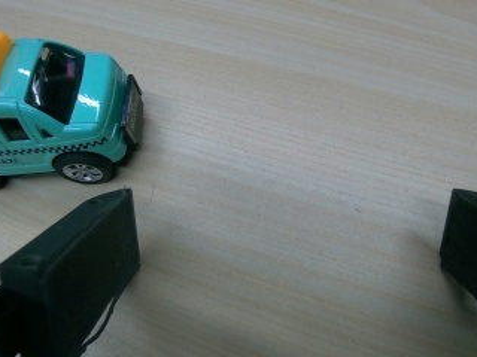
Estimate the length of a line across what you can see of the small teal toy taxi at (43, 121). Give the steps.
Actual size ~ 4.0 cm
Opposite edges: (43, 39), (43, 171)
Size in pixels = 171 - 39 = 132 px
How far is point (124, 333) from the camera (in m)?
0.088
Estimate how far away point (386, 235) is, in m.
0.100
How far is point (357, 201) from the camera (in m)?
0.106
